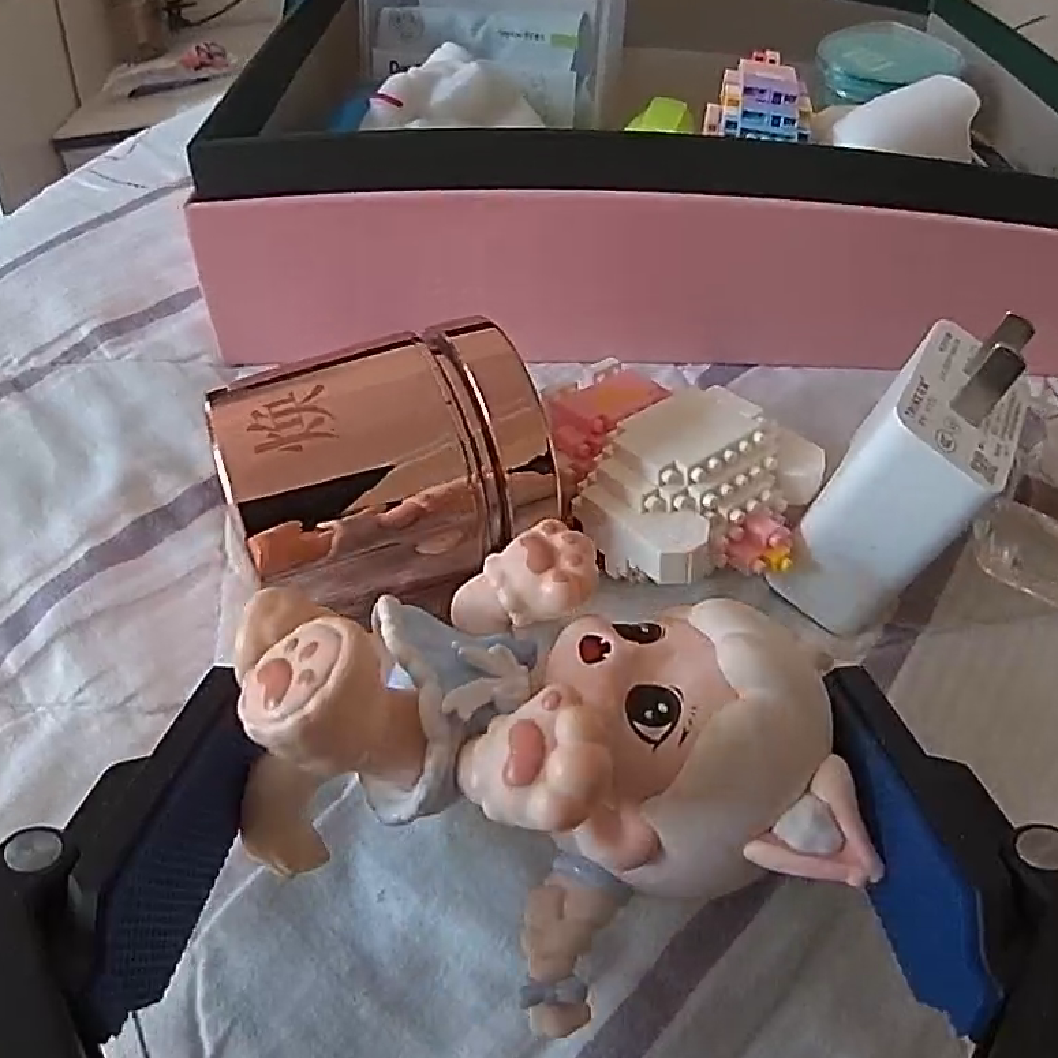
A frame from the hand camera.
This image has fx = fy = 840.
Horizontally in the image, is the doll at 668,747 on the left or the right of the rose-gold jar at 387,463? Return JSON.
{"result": "right"}
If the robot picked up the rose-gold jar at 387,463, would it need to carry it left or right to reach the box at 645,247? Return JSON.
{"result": "right"}
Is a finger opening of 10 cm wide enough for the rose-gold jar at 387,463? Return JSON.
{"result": true}
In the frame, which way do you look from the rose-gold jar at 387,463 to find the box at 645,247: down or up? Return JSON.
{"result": "up"}
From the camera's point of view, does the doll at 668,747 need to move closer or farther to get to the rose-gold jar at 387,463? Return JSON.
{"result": "farther"}
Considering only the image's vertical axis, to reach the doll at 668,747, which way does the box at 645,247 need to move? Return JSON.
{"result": "down"}
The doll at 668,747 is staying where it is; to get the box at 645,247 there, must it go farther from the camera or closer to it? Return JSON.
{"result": "closer"}
